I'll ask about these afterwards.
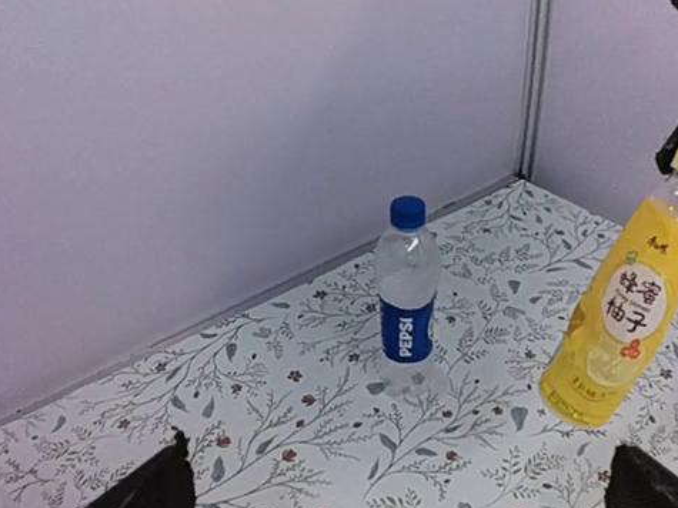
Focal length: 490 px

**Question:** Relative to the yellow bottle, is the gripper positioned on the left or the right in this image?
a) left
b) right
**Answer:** a) left

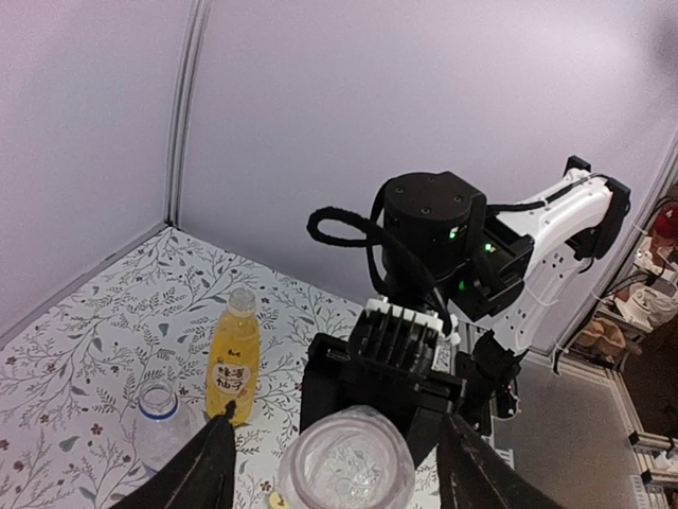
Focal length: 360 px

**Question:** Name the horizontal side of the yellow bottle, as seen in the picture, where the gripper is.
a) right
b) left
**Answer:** a) right

